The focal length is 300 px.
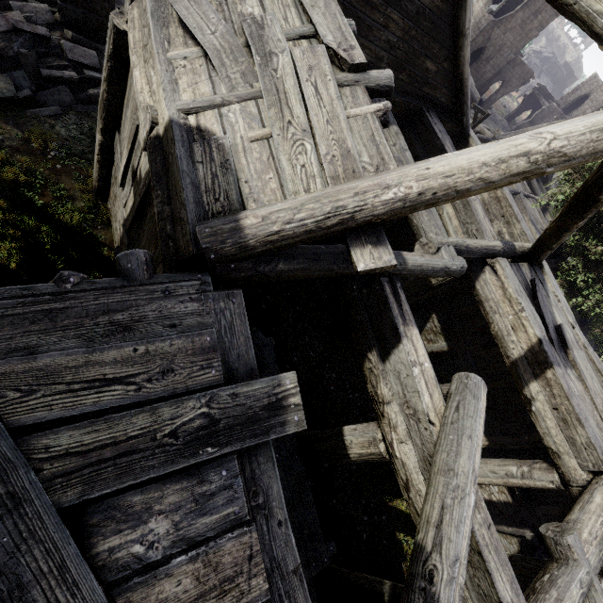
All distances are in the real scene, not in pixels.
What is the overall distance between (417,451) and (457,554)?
1.23m

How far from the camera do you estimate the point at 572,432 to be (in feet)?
18.8

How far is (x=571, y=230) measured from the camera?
5.68 meters

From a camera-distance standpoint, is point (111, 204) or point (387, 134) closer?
point (387, 134)

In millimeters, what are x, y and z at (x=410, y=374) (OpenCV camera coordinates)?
(1394, 936, 3863)

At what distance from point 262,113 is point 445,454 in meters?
4.39

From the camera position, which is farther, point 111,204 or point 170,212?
point 111,204

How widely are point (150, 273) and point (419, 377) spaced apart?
10.9 feet

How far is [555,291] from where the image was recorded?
774cm

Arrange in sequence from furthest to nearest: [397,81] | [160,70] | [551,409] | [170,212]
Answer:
[397,81] → [551,409] → [160,70] → [170,212]

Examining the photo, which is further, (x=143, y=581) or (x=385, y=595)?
(x=385, y=595)

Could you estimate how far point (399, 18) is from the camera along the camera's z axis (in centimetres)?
591

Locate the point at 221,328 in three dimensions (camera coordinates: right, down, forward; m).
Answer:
(-0.72, 0.24, 2.71)

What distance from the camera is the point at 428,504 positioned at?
297cm

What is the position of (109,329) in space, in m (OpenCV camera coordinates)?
(-1.51, 0.22, 2.37)

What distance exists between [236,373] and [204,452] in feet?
2.16

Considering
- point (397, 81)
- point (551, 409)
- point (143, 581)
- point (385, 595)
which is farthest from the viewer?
point (397, 81)

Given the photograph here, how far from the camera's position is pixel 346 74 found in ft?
12.2

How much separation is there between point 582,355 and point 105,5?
16.1m

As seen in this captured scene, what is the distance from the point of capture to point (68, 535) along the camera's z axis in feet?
5.94

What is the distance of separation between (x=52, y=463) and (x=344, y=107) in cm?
434

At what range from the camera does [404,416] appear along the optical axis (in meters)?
3.94

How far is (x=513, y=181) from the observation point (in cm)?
310
